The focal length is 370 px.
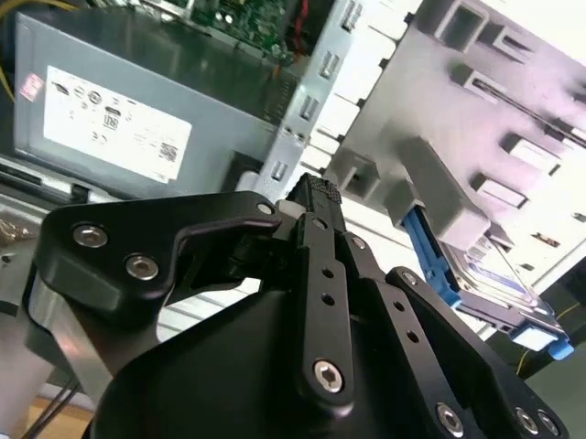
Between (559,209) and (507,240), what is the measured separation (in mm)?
85

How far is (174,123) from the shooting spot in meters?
0.200

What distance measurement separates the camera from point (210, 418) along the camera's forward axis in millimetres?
56

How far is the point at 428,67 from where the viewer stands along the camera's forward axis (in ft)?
1.048

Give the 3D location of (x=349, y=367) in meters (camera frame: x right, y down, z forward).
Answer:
(0.011, 0.028, 0.067)

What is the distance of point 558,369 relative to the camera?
1.685m

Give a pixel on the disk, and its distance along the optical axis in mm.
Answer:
(498,288), 282 mm

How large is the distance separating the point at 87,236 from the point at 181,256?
24 millimetres

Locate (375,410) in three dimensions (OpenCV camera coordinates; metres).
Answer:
(0.016, 0.037, 0.069)

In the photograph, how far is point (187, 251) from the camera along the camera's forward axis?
92mm

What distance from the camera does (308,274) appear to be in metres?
0.088

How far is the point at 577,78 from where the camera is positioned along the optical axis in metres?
0.318

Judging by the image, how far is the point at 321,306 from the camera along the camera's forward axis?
8.0cm

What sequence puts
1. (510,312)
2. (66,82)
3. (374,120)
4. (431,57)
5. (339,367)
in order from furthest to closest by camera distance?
(374,120)
(431,57)
(510,312)
(66,82)
(339,367)

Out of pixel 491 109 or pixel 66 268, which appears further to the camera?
pixel 491 109

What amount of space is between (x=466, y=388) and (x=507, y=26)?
0.319 metres

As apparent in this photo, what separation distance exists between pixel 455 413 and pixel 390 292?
0.036m

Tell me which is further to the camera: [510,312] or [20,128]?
[510,312]
